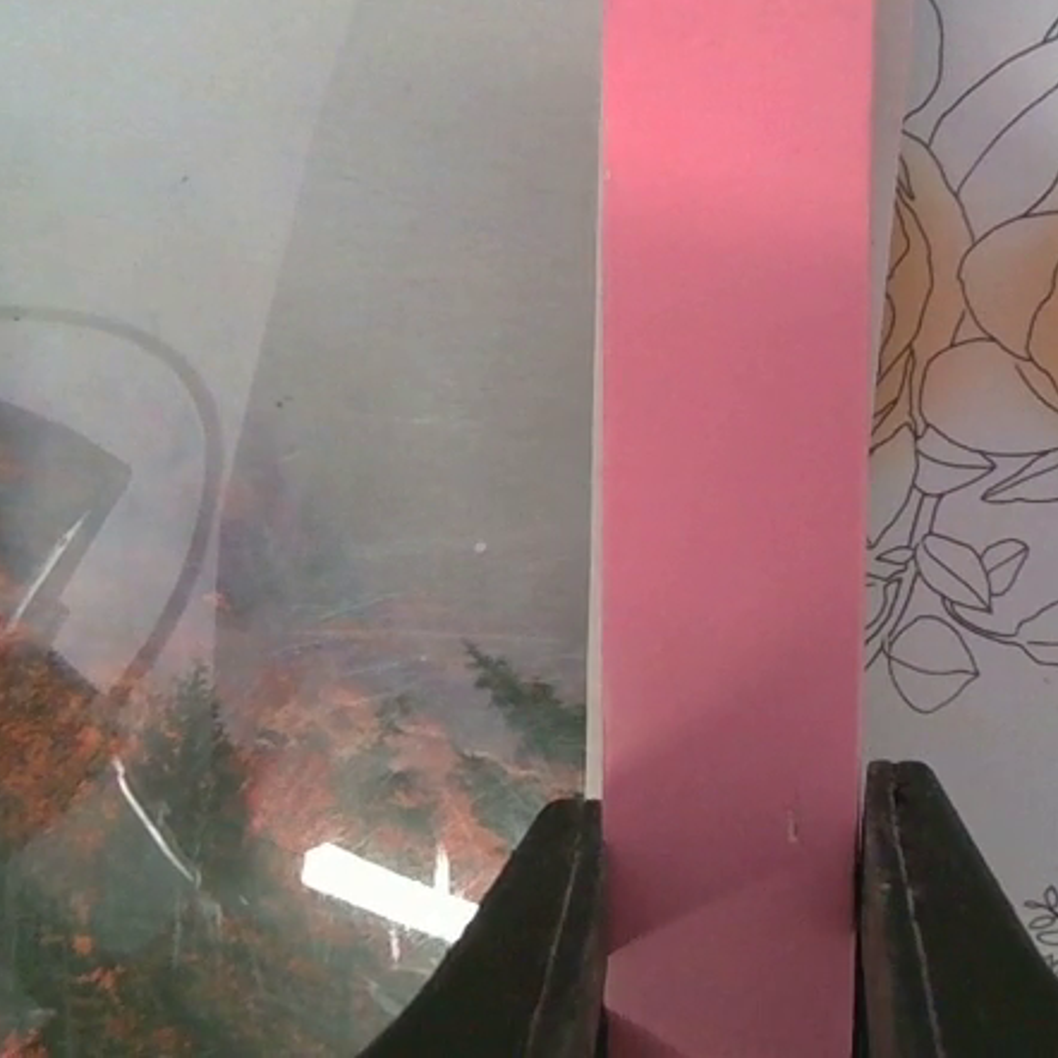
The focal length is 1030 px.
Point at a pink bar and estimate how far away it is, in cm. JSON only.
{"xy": [733, 365], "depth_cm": 7.4}
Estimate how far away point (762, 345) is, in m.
0.074
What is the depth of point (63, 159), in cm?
11.1
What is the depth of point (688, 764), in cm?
7.5
